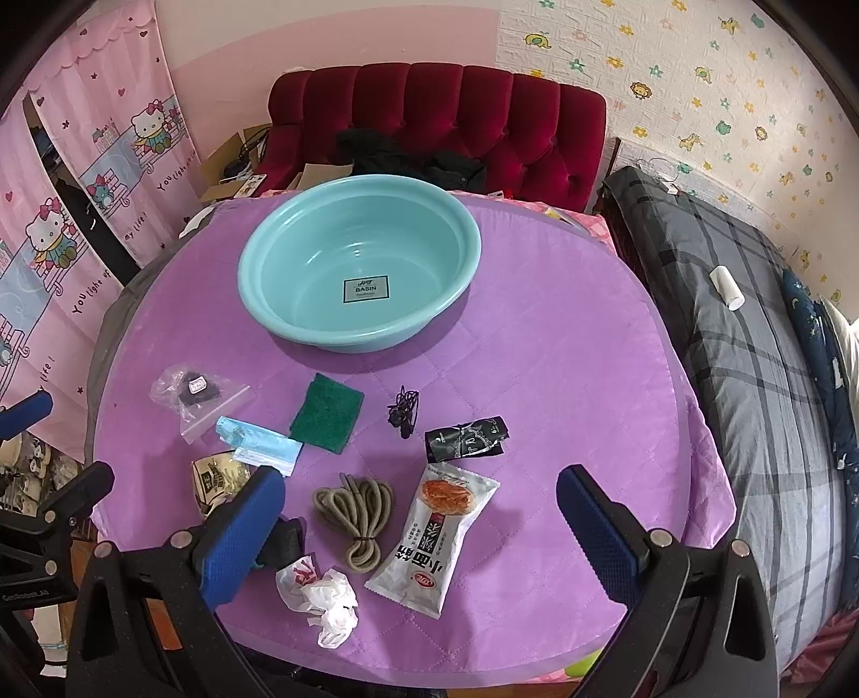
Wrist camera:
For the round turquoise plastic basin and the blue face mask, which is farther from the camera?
The round turquoise plastic basin
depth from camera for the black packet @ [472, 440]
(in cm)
Roughly 30.6 cm
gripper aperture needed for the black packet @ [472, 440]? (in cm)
Roughly 3.2 cm
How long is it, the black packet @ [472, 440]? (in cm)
Roughly 7.9 cm
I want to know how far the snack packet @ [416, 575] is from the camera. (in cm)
Roughly 25.3 cm
